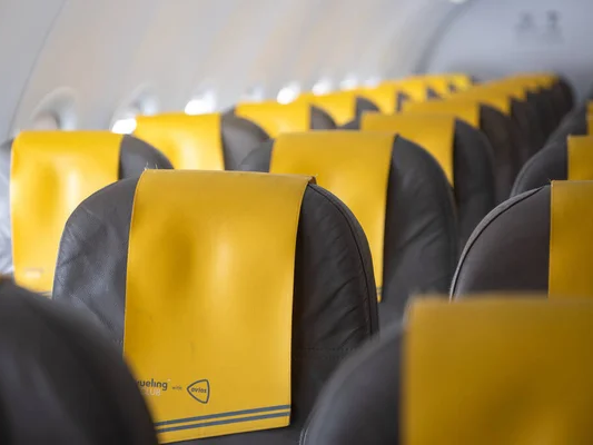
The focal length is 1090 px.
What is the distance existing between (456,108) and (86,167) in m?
2.77

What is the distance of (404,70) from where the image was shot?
71.2 ft

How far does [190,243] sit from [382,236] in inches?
40.2

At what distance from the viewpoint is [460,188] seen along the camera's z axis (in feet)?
13.8

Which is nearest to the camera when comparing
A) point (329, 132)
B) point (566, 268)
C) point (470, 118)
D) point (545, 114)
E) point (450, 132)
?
point (566, 268)

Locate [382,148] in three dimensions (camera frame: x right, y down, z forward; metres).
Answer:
(0.26, -0.22, 3.25)

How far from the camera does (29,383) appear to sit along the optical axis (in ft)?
3.89

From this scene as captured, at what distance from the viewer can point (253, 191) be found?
233 centimetres

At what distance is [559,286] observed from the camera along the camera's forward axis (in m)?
2.02

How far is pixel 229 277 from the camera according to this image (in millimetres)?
2253

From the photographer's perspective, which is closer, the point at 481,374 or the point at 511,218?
the point at 481,374

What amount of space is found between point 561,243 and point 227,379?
29.2 inches

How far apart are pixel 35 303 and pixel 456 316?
0.47 m

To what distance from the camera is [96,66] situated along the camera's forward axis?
7.15 metres

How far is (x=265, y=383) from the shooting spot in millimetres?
2267

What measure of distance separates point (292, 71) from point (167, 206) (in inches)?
443

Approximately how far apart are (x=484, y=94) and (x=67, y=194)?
5.24 metres

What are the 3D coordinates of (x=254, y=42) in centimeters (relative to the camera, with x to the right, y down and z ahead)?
(-44, -187, 1131)

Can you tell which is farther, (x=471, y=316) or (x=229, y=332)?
(x=229, y=332)

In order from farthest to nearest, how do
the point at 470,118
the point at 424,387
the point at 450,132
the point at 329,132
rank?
the point at 470,118 → the point at 450,132 → the point at 329,132 → the point at 424,387

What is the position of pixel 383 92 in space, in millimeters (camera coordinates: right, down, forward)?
(820, -1225, 10293)

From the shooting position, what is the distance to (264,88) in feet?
40.0
